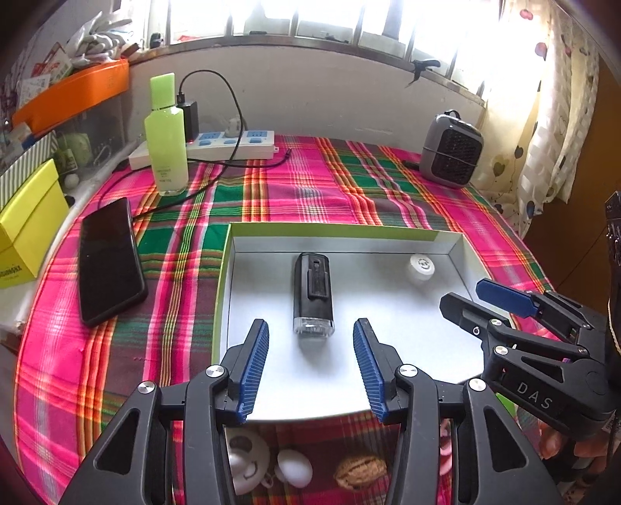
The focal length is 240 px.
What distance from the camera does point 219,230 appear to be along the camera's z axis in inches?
8.84

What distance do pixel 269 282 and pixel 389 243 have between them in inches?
4.70

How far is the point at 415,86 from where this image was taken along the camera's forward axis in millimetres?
429

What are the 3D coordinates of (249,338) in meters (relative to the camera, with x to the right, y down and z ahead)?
(-0.027, 0.032, 0.099)

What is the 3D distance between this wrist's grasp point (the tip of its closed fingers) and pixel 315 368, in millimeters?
43

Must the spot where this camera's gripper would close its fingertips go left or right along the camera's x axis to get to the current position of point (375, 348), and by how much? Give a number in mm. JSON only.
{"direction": "right", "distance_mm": 27}

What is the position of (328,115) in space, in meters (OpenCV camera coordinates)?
(0.043, -0.346, 0.479)

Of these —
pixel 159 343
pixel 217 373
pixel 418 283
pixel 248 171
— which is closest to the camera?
pixel 217 373

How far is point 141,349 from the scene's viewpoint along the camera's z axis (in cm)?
13.8

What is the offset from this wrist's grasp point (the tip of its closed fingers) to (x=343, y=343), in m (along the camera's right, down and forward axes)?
(0.024, 0.023, 0.037)

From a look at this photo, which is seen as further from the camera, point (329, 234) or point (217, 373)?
point (329, 234)

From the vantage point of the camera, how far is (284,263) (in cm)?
20.9

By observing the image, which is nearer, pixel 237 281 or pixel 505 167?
pixel 237 281

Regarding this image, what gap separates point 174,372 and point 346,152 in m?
0.42

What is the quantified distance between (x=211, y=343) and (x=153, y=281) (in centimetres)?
8.2

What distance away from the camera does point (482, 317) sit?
0.12 metres

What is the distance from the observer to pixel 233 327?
0.16 meters

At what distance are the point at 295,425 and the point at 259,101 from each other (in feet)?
1.83

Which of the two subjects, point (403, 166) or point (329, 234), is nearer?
point (329, 234)

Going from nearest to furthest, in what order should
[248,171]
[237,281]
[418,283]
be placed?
1. [237,281]
2. [418,283]
3. [248,171]

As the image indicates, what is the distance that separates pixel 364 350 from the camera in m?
0.09

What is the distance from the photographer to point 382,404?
0.07 metres

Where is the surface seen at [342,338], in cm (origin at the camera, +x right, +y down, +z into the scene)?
(2.3, 5.5, 17.0)

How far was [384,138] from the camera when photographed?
0.54 metres

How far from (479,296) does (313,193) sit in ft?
0.70

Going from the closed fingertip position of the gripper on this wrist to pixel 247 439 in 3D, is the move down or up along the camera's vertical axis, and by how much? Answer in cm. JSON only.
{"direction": "down", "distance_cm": 6.3}

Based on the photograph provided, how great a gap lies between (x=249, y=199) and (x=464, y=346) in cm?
27.3
